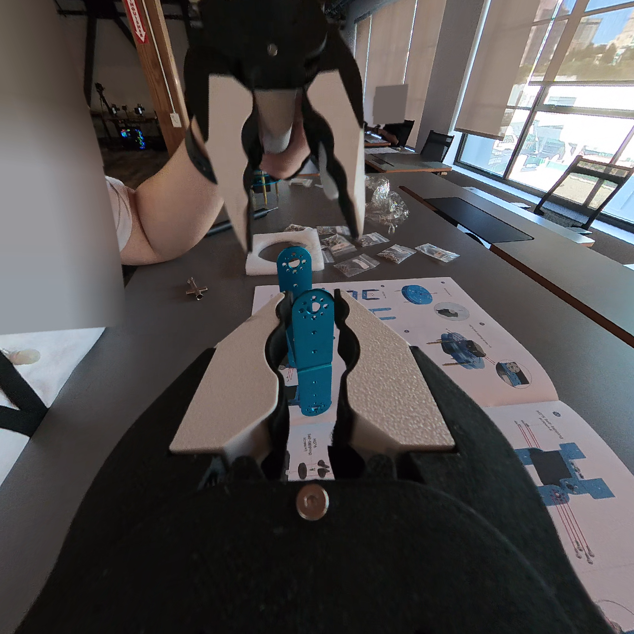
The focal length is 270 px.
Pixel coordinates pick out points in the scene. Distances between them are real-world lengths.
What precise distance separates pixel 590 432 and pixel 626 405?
0.058 metres

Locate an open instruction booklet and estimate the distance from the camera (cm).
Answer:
(429, 308), 33.0 cm

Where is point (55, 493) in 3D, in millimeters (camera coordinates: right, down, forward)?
(-178, 120, 181)

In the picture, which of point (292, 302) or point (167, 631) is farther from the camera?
point (292, 302)

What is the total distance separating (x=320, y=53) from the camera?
0.528 feet

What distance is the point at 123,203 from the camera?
0.341 meters

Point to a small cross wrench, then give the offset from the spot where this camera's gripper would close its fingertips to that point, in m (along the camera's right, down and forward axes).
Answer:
[196, 291], offset (-0.157, -0.020, 0.197)

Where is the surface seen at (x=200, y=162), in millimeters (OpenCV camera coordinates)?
(-118, -157, 271)

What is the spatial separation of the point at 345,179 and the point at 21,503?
0.296 m

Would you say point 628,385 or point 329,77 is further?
point 628,385

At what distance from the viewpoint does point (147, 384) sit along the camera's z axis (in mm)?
248

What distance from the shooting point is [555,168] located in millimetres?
3244

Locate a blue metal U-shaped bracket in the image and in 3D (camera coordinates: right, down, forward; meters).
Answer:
(313, 346), at (-0.002, 0.018, 0.164)

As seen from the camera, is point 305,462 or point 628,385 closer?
point 305,462

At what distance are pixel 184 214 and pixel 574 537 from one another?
0.458 m

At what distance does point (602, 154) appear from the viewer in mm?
2780

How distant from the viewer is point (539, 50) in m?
3.183

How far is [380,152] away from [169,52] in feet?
8.144

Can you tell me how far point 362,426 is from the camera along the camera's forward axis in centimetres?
6.9

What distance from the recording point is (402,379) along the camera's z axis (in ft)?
0.268
